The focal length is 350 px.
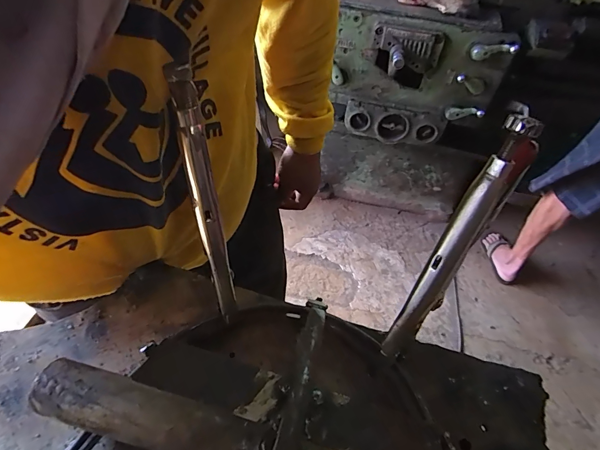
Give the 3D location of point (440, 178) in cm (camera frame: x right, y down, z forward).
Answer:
(58.7, -19.5, 146.7)

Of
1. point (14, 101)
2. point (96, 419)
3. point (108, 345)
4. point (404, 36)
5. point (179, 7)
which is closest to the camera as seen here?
point (14, 101)

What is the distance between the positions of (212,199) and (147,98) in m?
0.063

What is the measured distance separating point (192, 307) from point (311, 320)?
0.099 metres

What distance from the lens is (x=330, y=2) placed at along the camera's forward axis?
1.166 ft

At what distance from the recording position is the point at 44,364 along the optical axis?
10.10 inches

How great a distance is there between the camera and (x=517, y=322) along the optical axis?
1.229 metres

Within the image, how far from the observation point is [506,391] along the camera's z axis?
0.268m

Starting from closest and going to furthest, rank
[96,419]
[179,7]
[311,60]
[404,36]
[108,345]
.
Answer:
[179,7] < [96,419] < [108,345] < [311,60] < [404,36]

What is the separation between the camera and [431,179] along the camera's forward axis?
58.42 inches

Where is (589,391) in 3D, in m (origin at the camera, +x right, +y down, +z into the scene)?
(0.904, 0.521, 1.099)

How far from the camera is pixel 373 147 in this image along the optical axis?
1.454 meters

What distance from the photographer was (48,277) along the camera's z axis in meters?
0.239

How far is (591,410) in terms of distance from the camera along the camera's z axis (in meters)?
1.065

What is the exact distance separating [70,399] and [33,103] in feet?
0.550

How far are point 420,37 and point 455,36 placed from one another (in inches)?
3.73

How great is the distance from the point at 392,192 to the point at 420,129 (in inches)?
14.96

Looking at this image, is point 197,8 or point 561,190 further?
point 561,190

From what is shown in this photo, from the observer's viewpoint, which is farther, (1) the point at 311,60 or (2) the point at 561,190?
(2) the point at 561,190

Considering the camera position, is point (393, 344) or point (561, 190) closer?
point (393, 344)

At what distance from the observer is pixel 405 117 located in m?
1.216

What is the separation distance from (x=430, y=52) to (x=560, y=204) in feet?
2.021

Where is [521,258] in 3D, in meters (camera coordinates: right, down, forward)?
(0.811, 0.121, 1.287)
